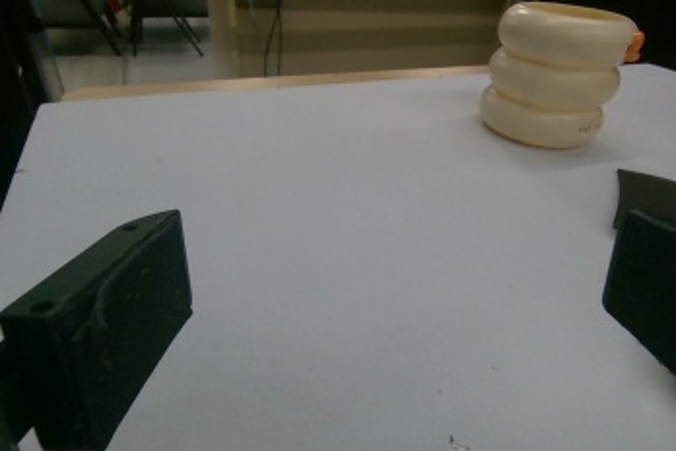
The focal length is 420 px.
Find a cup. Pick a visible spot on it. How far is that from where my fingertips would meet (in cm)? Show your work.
Where the fingertips would meet: at (389, 225), depth ≈ 11.2 cm
Cup: at (568, 43), depth ≈ 30.1 cm
Ahead = object depth − fingertip depth = 30.1 − 11.2 = 18.9 cm
Right of the fingertips ≈ 14.6 cm
Down from the fingertips ≈ -12.7 cm
Total distance = √(ahead² + right² + down²) = √(18.9² + 14.6² + (-12.7)²) = 27.0 cm
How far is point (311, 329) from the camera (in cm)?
17.4
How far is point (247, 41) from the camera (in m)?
1.491
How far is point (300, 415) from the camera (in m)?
0.144
